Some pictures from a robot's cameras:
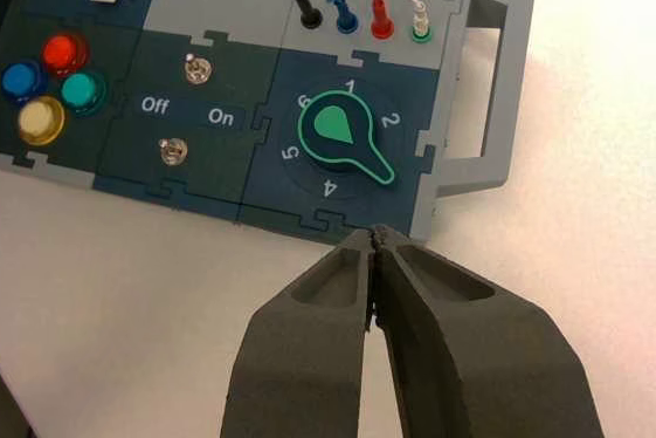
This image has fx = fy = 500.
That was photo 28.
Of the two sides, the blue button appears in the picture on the left.
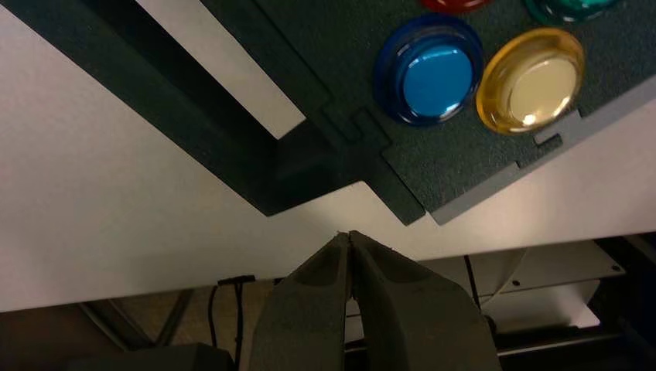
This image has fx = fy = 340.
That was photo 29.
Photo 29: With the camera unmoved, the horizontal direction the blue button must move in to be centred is left.
